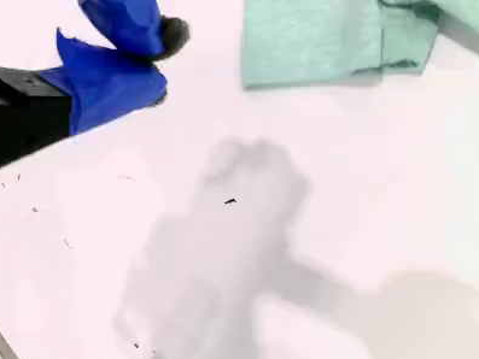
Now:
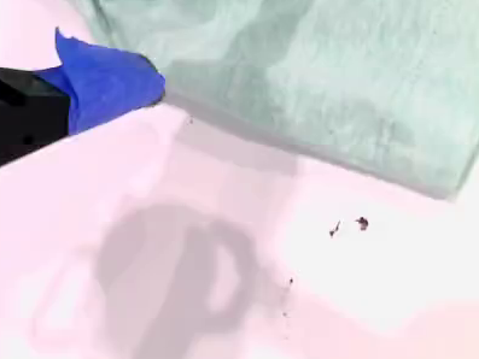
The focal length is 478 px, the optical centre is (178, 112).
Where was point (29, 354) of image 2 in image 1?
[399, 342]
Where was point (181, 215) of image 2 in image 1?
out of view
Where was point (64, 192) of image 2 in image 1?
out of view
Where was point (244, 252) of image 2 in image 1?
out of view
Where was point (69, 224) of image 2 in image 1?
out of view
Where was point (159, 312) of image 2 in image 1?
out of view
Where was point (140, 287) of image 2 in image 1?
out of view
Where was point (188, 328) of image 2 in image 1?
out of view
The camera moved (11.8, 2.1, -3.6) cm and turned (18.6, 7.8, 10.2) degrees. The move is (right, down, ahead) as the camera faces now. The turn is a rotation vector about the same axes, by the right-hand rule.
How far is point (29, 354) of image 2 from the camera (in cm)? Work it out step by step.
Same point in image 1: (399, 342)
Lens distortion: small
Corrected for the turn = (399, 342) rotated by (-18.6, -7.8, -10.2) degrees = (421, 502)
Parallax in x = 421 - 29 = 392 px
Pixels from centre = 421 - 178 = 243 px
Depth = (focal length × move right - pixels from centre × move ahead) / parallax = (478 × 11.8 - 243 × (-3.6)) / 392 = (5640.4 - (-874.8)) / 392 = 6515.2 / 392 = 16.6 cm
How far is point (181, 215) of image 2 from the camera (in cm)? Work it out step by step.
Same point in image 1: out of view, so can't triangulate
Depth by eye ≈ 14.7 cm
